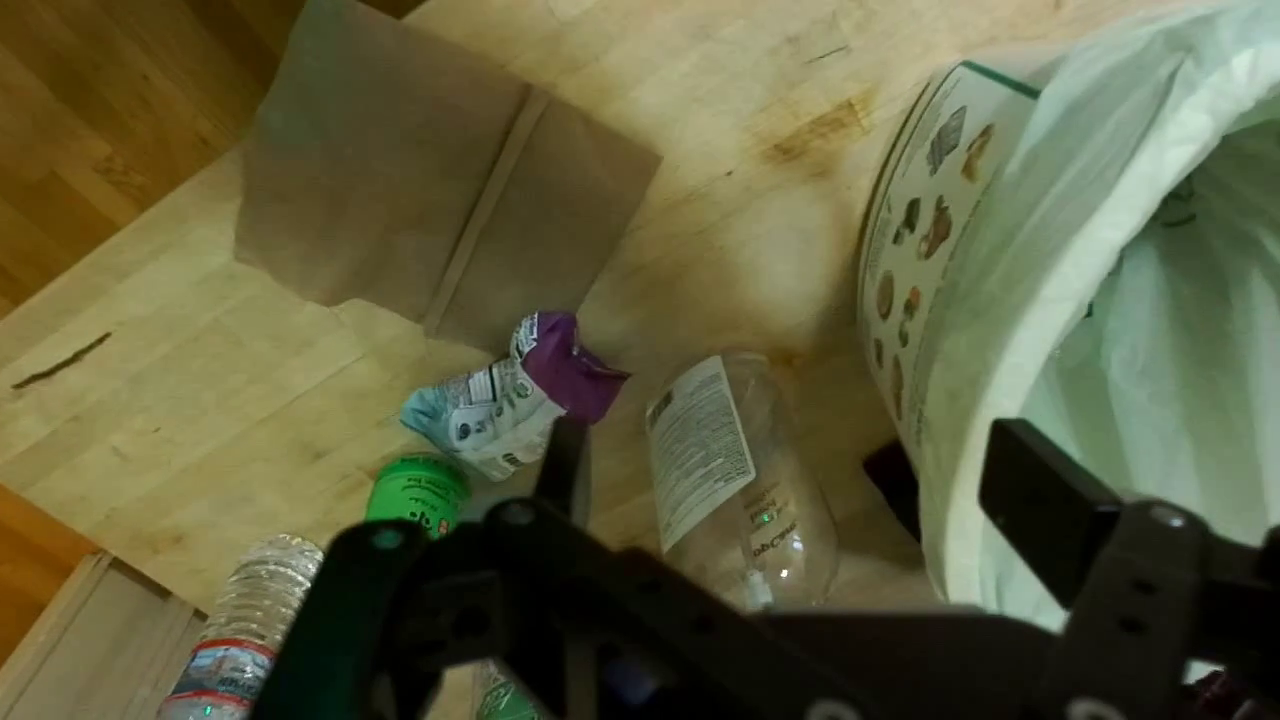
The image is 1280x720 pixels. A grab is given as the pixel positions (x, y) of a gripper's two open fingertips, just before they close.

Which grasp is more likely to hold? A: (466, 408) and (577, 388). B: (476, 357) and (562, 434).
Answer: B

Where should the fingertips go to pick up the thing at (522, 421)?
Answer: [[478, 364], [561, 430]]

